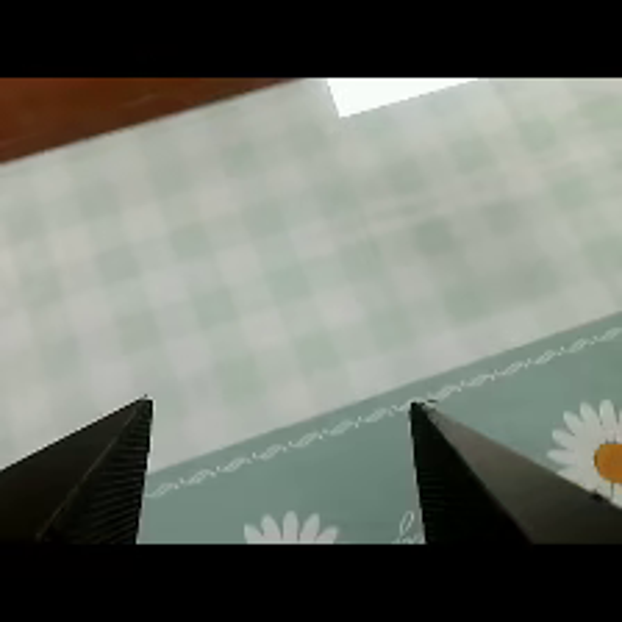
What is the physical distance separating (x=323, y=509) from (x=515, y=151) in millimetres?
429

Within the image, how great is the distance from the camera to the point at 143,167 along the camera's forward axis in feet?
2.34

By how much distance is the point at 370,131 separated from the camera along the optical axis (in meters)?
0.73

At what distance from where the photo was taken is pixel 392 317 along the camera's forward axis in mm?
656

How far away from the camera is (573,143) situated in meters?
0.72

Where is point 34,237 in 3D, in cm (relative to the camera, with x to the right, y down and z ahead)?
(-26.3, -8.7, 68.7)

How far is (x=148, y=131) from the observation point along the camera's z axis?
729mm

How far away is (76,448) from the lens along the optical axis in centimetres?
9.7

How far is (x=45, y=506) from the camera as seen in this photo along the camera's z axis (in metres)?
0.08

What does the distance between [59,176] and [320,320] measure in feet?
1.05

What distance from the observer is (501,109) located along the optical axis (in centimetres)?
73.7

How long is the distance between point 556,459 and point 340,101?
1.435 feet

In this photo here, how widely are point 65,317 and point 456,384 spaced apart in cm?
38.6

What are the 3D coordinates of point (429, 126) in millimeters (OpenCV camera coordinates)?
(152, -214, 730)

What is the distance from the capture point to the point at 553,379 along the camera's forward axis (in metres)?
0.64

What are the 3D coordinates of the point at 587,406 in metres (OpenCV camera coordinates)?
(0.279, 0.080, 0.626)

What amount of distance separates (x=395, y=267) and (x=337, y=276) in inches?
2.35

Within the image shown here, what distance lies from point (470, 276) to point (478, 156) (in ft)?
0.46
